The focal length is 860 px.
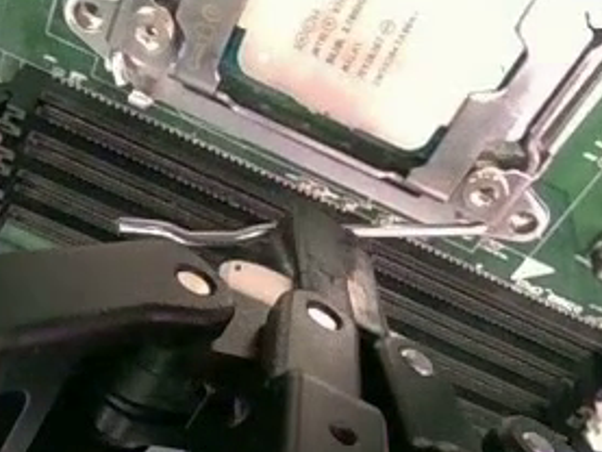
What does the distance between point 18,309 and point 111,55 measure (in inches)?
3.35

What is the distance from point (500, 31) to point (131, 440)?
0.092m

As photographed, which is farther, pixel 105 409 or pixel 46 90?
pixel 46 90

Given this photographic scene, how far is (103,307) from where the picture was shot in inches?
3.88

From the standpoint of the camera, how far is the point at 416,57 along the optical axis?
0.154 metres

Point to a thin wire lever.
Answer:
(196,237)

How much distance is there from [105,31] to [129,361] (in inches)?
3.22

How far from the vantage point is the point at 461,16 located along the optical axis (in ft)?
0.491

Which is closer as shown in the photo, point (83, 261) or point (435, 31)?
point (83, 261)

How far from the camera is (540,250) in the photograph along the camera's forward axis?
18.4 centimetres

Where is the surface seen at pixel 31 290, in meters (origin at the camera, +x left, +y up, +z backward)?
(0.030, -0.007, -0.094)

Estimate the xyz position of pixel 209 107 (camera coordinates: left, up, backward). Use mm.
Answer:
(18, 23, -172)

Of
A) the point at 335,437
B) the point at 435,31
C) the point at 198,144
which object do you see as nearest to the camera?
the point at 335,437

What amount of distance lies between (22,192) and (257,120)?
0.186 feet

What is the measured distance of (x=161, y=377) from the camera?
0.108 meters

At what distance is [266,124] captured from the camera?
168 millimetres

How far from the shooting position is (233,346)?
4.53 inches

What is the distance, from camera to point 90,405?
0.107 metres
